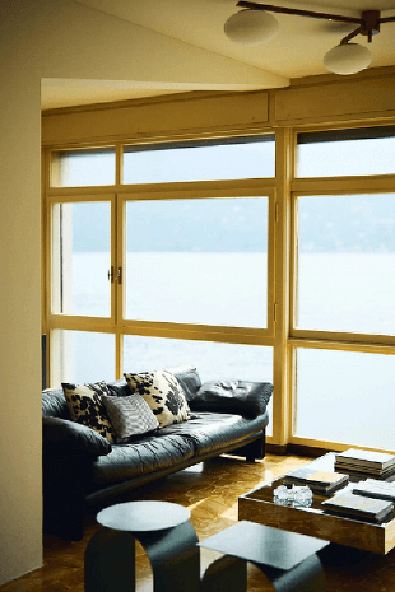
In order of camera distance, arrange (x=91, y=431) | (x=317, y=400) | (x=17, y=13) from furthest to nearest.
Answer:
(x=317, y=400) > (x=91, y=431) > (x=17, y=13)

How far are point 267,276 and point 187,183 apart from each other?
104cm

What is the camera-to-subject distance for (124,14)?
381 cm

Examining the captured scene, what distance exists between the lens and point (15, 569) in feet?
11.2

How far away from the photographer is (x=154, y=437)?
4645 millimetres

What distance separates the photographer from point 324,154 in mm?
5480

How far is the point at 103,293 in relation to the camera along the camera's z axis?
6.43 meters

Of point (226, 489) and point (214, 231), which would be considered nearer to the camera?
point (226, 489)

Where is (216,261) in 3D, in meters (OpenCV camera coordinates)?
(0.16, -0.29, 5.91)

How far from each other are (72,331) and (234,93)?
8.68ft

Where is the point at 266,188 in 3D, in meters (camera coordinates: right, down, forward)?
(0.54, -0.85, 5.59)

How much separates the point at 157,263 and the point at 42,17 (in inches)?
118

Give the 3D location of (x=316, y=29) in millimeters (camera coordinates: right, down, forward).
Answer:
(700, -1565, 4148)

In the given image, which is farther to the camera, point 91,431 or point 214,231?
point 214,231

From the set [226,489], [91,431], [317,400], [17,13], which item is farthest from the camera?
[317,400]

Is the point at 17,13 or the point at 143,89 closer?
the point at 17,13

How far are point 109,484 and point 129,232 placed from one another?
9.33 feet

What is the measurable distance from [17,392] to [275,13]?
7.99 ft

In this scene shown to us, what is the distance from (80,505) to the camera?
3803mm

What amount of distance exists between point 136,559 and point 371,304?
2.67 m

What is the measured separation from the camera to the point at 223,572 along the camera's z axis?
277cm

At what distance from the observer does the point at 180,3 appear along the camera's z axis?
372cm

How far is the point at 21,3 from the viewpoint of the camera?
130 inches
